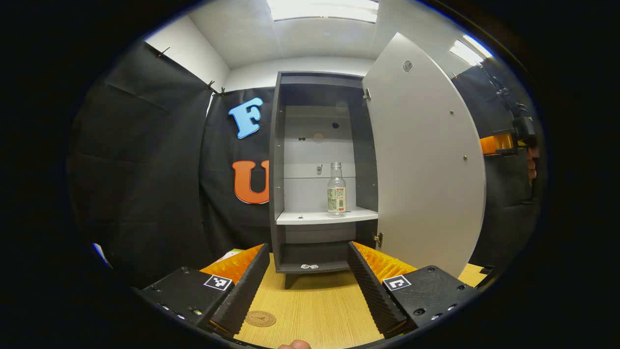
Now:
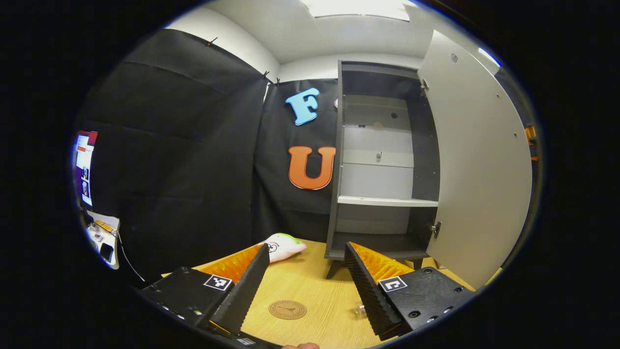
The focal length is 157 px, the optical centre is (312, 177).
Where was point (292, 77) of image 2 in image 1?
[239, 85]
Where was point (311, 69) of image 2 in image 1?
[259, 75]
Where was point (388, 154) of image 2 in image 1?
[329, 166]
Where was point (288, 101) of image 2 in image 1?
[231, 112]
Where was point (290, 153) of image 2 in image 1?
[233, 168]
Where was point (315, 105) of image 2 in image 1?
[258, 117]
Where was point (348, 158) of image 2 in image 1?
[288, 172]
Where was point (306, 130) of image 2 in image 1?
[248, 143]
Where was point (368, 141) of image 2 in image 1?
[308, 154]
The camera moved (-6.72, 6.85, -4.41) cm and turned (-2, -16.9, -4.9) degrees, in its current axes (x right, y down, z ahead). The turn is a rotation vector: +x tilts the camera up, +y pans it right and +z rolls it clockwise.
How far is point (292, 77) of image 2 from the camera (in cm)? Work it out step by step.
Match in image 1: (239, 85)
Lens distortion: too large to triangulate
Depth ~ 139.1 cm
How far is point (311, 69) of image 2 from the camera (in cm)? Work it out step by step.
Match in image 1: (259, 75)
Lens distortion: too large to triangulate
Depth ~ 134.8 cm
